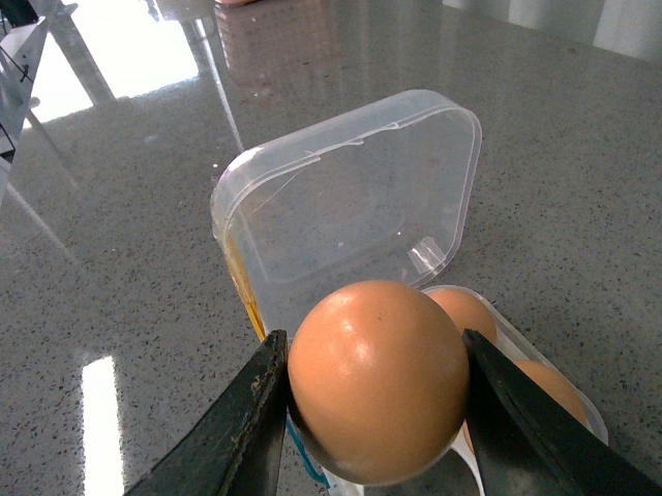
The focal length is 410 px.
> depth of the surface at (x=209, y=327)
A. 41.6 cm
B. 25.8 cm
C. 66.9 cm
B
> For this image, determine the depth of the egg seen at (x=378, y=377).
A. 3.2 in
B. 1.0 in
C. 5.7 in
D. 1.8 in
A
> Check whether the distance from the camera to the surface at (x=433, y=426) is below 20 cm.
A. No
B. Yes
B
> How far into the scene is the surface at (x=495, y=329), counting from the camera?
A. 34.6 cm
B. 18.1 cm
B
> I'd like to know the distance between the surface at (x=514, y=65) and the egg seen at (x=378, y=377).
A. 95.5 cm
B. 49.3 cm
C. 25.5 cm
B
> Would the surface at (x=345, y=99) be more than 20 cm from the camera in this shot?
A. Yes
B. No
A
